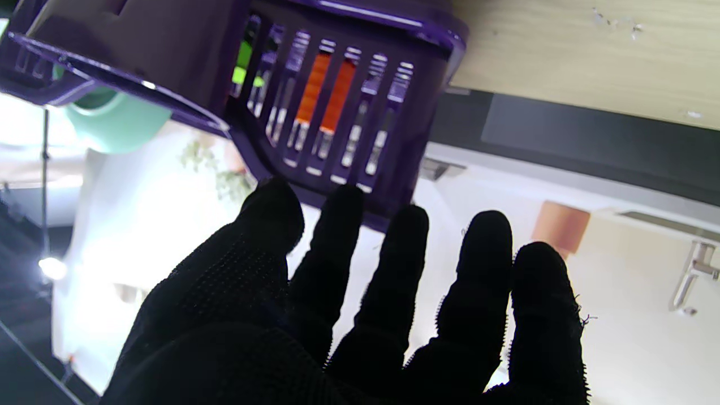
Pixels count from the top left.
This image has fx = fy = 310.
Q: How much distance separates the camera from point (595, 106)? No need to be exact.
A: 0.44 metres
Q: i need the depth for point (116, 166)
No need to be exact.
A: 0.93 metres
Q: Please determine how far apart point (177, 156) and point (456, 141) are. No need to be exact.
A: 0.74 metres
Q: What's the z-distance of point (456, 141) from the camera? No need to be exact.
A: 0.63 metres
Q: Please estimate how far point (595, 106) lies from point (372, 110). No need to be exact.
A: 0.39 metres
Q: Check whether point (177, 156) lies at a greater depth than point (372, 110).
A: Yes
